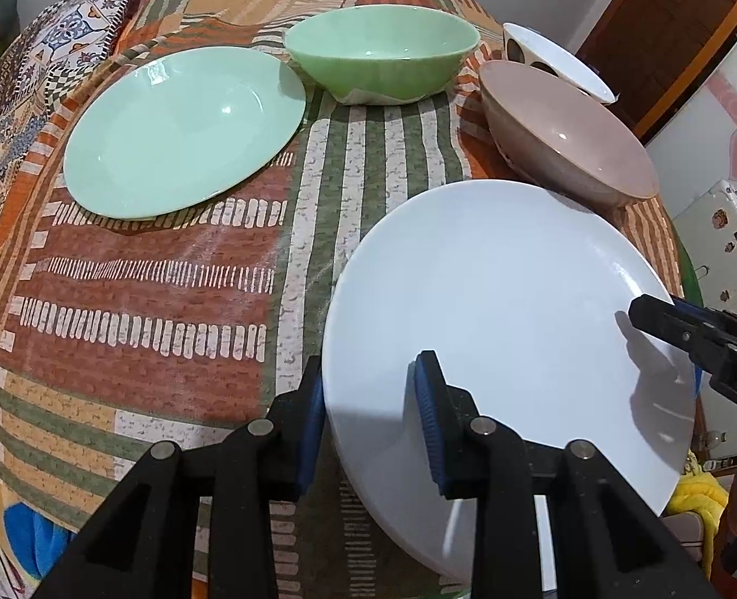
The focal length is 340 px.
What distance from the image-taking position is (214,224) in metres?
0.161

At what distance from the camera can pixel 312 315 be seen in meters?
0.149

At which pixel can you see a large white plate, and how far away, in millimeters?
(511, 297), 147 millimeters

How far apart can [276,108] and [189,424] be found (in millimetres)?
200

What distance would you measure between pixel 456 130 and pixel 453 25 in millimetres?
103

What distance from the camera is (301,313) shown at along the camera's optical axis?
14.9 cm

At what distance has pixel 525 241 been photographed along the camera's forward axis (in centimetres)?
15.6

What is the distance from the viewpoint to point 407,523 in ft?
0.291

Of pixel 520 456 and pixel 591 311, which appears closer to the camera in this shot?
pixel 520 456

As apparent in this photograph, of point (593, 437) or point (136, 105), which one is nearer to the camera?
point (593, 437)

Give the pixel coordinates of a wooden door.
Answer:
(691, 18)

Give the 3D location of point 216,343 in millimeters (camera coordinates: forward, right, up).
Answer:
(142, -70, -21)

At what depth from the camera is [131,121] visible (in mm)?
179

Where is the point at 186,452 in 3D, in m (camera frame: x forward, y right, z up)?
(0.071, -0.047, -0.040)

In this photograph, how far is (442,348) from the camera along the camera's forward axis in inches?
5.12

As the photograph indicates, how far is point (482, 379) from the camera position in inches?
5.09

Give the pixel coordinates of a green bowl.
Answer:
[381,57]

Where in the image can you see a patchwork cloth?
[146, 297]

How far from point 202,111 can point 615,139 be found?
32.8cm

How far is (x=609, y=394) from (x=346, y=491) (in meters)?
0.133

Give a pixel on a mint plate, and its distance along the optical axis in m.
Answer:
(184, 127), 0.185 m

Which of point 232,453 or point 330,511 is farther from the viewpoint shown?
point 330,511
